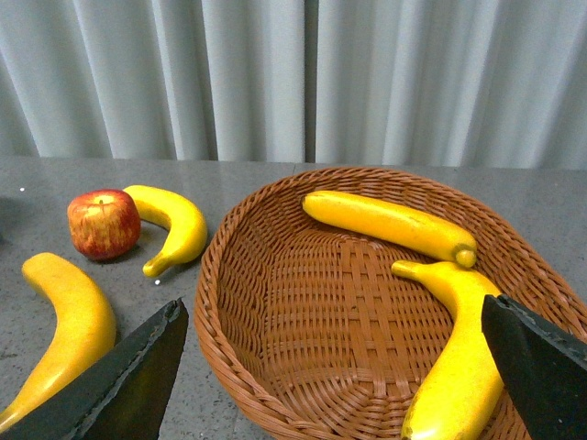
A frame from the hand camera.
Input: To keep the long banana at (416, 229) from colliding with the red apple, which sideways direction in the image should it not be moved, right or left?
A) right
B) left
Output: B) left
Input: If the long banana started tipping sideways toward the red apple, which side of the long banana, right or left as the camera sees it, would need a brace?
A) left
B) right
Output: A) left
